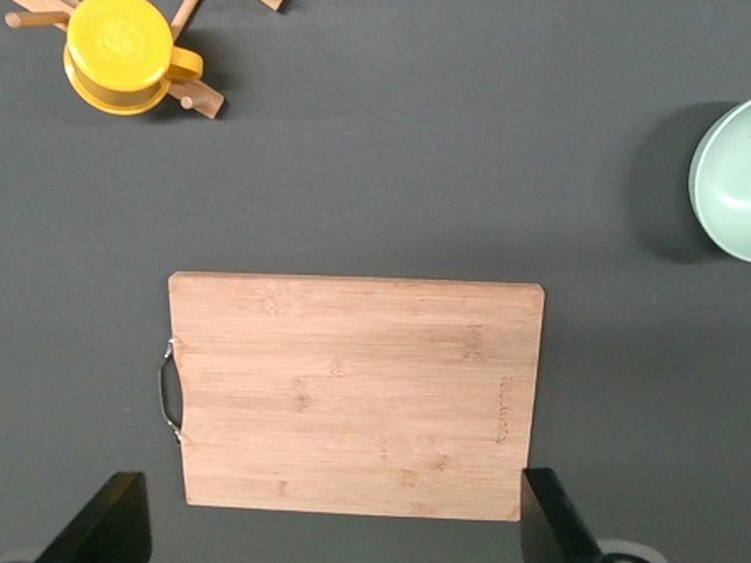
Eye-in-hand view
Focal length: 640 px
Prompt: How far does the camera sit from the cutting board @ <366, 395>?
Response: 58.6 cm.

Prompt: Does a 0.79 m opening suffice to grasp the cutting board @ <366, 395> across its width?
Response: Yep.

